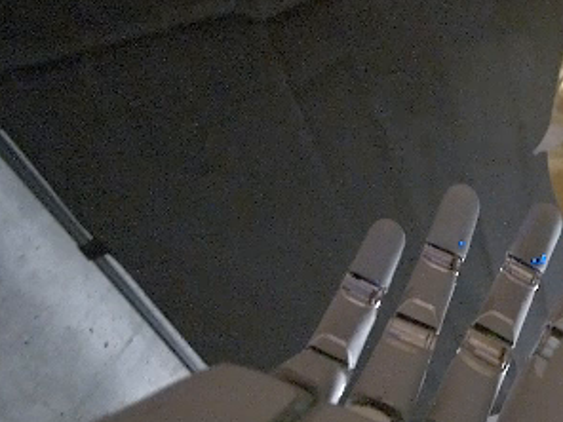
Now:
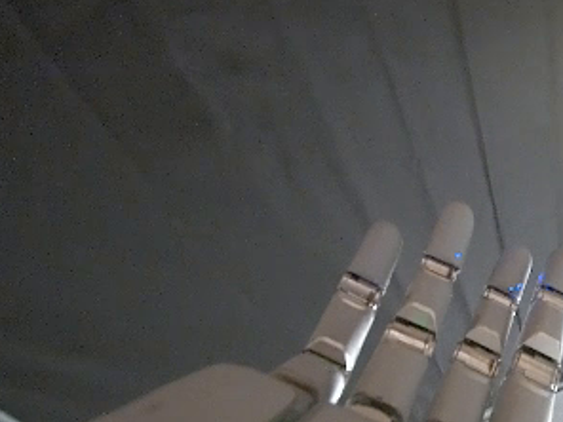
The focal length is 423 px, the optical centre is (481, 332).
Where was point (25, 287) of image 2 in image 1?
[231, 274]
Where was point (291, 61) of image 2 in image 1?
[447, 126]
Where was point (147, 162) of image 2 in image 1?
[334, 191]
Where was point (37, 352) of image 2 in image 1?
[224, 323]
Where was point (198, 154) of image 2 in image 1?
[369, 188]
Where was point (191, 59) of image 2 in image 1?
[379, 123]
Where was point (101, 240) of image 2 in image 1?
[289, 244]
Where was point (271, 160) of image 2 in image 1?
[418, 195]
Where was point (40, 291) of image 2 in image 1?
[239, 278]
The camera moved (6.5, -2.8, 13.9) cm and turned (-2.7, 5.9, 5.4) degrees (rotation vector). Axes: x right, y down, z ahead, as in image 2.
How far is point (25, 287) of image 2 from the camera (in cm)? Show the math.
Match in image 1: (231, 274)
Lens distortion: small
Corrected for the turn = (231, 274) rotated by (2.7, -5.9, -5.4) degrees = (160, 277)
Disparity in x = 160 - 25 = 135 px
Pixels from centre = 160 - 481 = -321 px
Depth = (focal length * move right - pixels from centre * move ahead) / disparity = (423 * 6.5 - (-321) * 13.9) / 135 = (2749.5 - (-4461.9)) / 135 = 7211.4 / 135 = 53.4 cm
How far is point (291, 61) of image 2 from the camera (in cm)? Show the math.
Match in image 1: (447, 126)
Lens distortion: small, but non-square pixels can throw off triangulation
Estimated depth ≈ 45.8 cm
